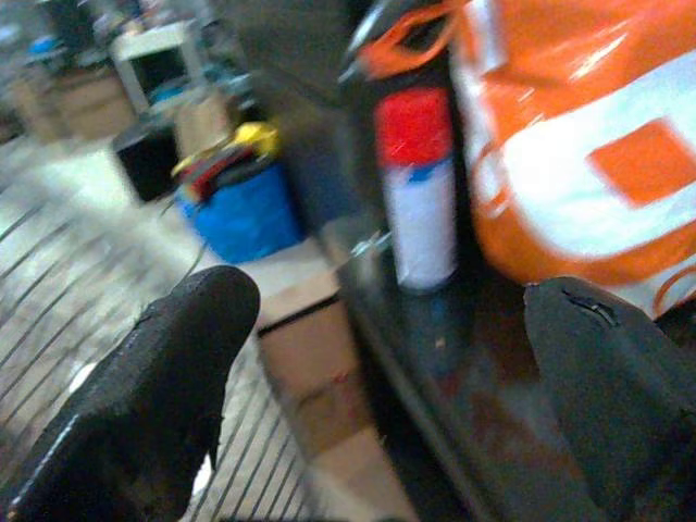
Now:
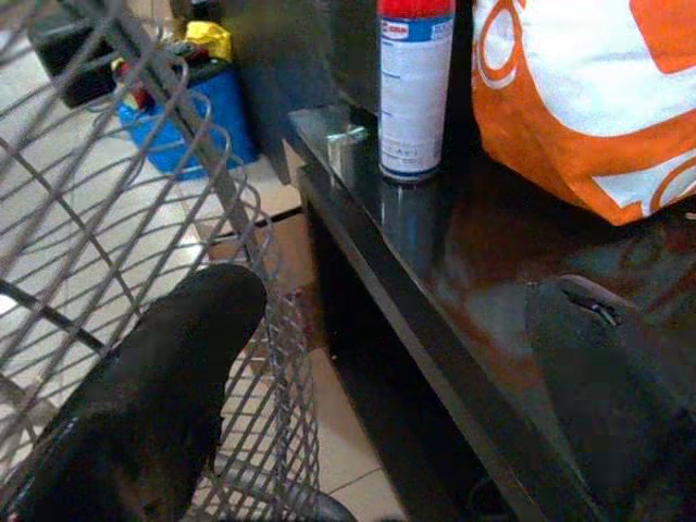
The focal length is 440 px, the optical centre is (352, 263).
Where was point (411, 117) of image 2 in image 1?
[422, 241]
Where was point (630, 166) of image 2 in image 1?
[624, 278]
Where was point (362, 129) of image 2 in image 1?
[388, 237]
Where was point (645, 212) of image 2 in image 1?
[650, 315]
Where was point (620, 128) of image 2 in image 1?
[606, 250]
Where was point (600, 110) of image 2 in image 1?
[584, 236]
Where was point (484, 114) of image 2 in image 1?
[486, 235]
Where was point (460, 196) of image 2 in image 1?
[476, 300]
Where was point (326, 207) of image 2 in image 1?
[356, 312]
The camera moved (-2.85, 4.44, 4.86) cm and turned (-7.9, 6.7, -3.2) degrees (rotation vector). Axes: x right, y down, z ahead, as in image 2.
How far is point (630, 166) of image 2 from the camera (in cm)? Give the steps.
Match in image 1: (624, 278)
Lens distortion: small
Without the rotation = (624, 278) rotated by (7.9, -6.7, 3.2) degrees = (558, 231)
Parallax in x = 558 - 630 = -72 px
Pixels from centre = 558 - 352 = 206 px
Depth = (focal length * move right - pixels from centre * move ahead) / parallax = (440 * (-2.85) - 206 * 4.86) / (-72) = (-1254 - 1001.16) / (-72) = -2255.16 / (-72) = 31.3 cm
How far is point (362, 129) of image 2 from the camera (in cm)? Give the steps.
Match in image 1: (388, 237)
Lens distortion: small
Without the rotation = (388, 237) rotated by (7.9, -6.7, 3.2) degrees = (340, 176)
Parallax in y = 176 - 129 = 47 px
Pixels from centre = 176 - 263 = -87 px
Depth = (focal length * move down - pixels from centre * move ahead) / parallax = (440 * 4.44 - (-87) * 4.86) / 47 = (1953.6 - (-422.82)) / 47 = 2376.42 / 47 = 50.6 cm
